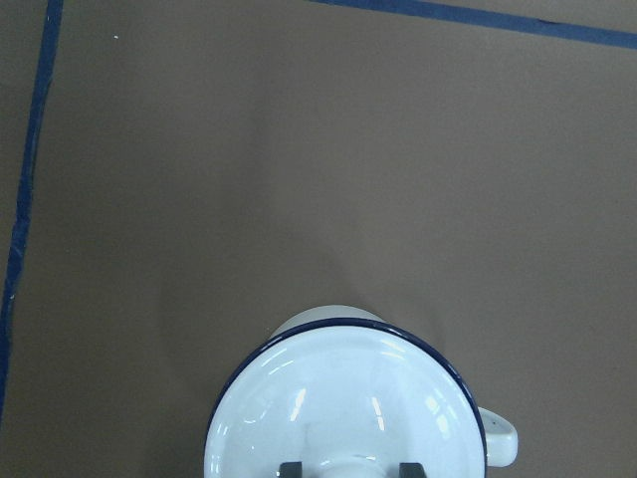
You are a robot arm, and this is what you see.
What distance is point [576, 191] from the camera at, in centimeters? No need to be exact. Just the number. 28
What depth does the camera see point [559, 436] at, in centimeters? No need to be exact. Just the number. 28
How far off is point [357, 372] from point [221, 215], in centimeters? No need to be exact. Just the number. 15
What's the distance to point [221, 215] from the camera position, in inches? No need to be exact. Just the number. 11
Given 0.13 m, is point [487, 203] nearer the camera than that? No.
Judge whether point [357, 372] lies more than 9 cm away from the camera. Yes.
